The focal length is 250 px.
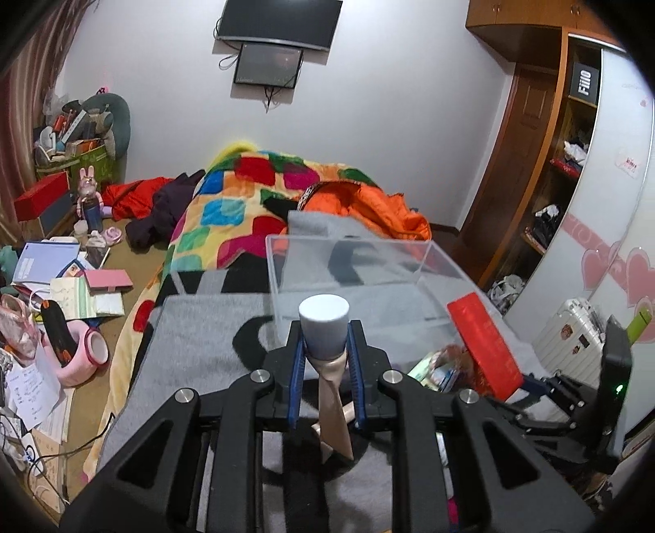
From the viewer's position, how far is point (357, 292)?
0.357 meters

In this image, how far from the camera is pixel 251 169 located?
2.669ft

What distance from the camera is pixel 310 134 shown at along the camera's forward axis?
5.236 feet

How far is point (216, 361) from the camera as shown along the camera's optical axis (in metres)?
0.220

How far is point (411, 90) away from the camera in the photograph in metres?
1.492

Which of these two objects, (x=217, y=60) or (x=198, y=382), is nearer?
(x=198, y=382)

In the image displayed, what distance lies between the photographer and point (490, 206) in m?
1.958

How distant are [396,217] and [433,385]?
48.7 centimetres

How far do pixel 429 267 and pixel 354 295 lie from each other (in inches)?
5.28

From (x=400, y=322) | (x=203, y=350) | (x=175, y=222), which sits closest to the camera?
(x=203, y=350)

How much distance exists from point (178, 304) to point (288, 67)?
157.7 centimetres

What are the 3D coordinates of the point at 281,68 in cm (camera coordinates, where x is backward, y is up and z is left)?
(-118.6, 121.3, 29.0)

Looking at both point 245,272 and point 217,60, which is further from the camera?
point 217,60

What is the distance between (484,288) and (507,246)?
0.340m

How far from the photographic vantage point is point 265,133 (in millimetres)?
1515

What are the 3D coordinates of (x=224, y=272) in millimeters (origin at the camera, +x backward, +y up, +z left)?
(-346, -11, 152)

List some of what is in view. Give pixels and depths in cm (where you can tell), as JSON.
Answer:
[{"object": "clear bin", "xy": [360, 263]}, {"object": "tube", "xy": [324, 324], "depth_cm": 9.7}]

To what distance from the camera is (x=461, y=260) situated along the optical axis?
6.711ft
